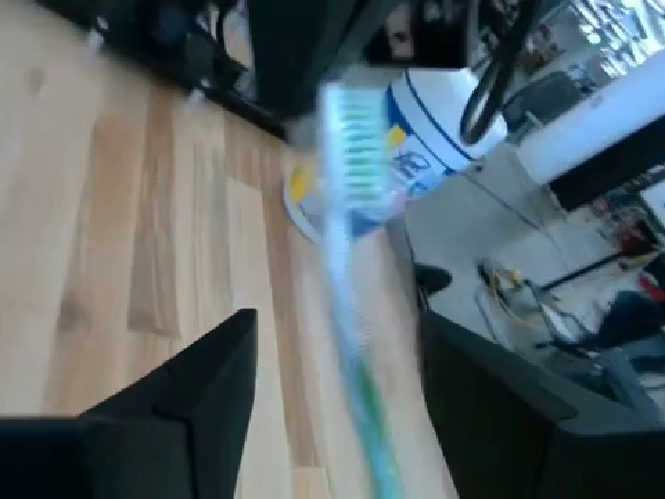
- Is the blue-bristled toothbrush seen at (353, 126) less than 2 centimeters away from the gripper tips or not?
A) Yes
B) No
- B) No
